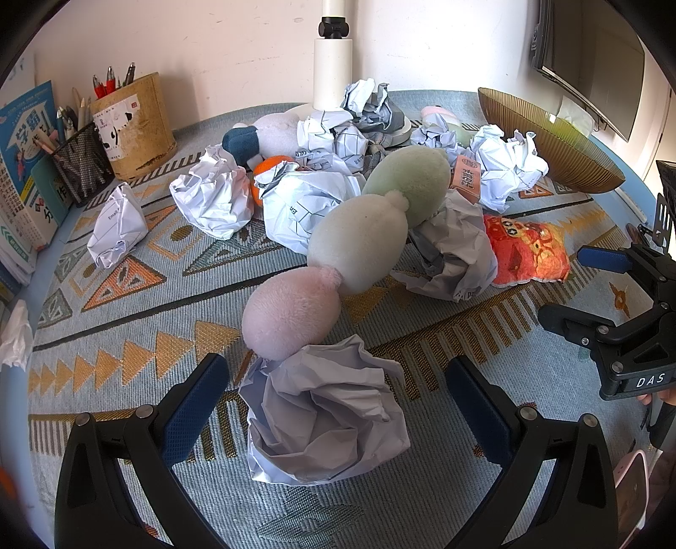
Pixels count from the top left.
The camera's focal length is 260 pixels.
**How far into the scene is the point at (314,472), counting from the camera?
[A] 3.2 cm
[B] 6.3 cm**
[B] 6.3 cm

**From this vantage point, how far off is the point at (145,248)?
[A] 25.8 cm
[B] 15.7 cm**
[B] 15.7 cm

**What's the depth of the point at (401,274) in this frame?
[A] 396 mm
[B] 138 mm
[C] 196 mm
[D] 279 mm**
[B] 138 mm

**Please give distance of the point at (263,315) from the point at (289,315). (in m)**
0.009 m

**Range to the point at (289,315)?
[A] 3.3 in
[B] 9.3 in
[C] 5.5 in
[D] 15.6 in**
[A] 3.3 in

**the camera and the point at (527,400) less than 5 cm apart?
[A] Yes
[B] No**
[B] No

